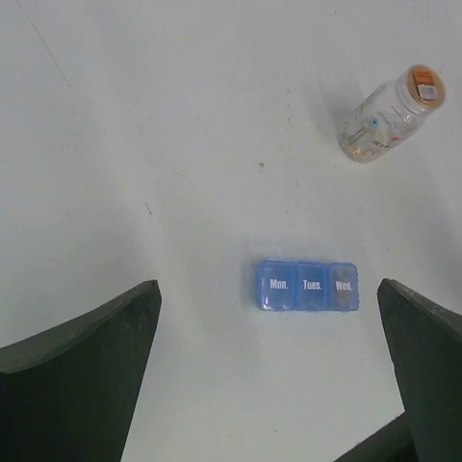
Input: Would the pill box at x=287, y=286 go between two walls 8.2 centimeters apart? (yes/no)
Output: Yes.
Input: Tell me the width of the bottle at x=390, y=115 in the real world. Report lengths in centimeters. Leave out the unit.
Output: 4.9
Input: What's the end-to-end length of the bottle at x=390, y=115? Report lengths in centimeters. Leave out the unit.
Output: 10.0
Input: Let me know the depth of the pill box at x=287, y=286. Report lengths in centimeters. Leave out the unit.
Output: 28.8
